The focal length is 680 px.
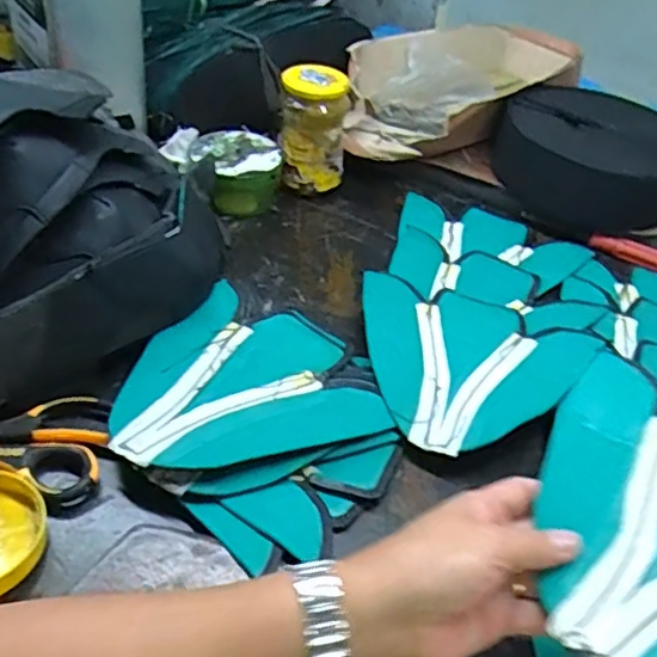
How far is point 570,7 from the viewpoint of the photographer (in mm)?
1328

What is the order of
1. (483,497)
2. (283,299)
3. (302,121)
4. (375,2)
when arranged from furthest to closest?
(375,2) → (302,121) → (283,299) → (483,497)

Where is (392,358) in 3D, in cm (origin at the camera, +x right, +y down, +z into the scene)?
(5.3, 2.5, 56.1)

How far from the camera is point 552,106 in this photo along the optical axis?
77.7 centimetres

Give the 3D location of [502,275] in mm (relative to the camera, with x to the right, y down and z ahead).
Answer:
(177, -54, 695)

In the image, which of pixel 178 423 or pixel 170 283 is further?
pixel 170 283

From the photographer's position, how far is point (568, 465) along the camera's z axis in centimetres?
39.0

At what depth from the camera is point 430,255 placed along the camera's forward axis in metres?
0.700

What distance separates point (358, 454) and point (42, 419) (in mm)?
240

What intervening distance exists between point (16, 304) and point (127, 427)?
0.117m

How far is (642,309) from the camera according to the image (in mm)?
675

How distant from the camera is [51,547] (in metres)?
0.452

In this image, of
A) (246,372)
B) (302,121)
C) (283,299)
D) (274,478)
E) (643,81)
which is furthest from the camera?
(643,81)

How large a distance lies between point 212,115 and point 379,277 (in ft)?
1.161

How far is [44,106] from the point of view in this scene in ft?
1.734

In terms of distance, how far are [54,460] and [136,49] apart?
19.02 inches

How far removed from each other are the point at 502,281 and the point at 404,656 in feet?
1.456

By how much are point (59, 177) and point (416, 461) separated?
345mm

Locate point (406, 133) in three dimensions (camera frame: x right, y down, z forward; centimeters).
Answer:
(9.8, -24.4, 85.1)

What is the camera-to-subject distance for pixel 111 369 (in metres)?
0.540

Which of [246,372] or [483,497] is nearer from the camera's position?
[483,497]

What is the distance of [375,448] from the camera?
1.681ft

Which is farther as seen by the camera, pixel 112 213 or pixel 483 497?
pixel 112 213
